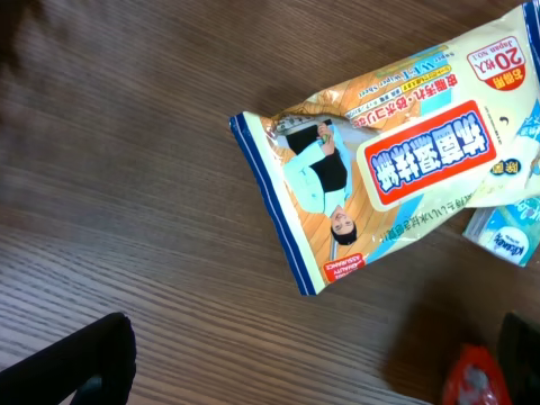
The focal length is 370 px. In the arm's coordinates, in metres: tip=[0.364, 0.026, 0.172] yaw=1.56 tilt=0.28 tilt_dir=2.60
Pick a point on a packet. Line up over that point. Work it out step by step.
Packet: at (432, 138)
Where the gripper would land: (282, 207)
Error right in the picture ≈ 0.101 m
Error up in the picture ≈ 0.044 m
Picture right, in the arm's axes = (cos(yaw), sin(yaw)) = (cos(1.56), sin(1.56)) = (0.011, 1.000)
Picture up, in the arm's axes = (-sin(yaw), cos(yaw)) = (-1.000, 0.011)
Move = error right * picture right + error up * picture up = 0.101 * (0.011, 1.000) + 0.044 * (-1.000, 0.011) = (-0.043, 0.101) m
Goal = tip + move = (0.364, 0.026) + (-0.043, 0.101) = (0.321, 0.127) m
Distance to move = sqrt((-0.043)^2 + 0.101^2) = 0.110 m
Lined up to begin with (within 0.02 m)? 0.110 >= 0.02, so no
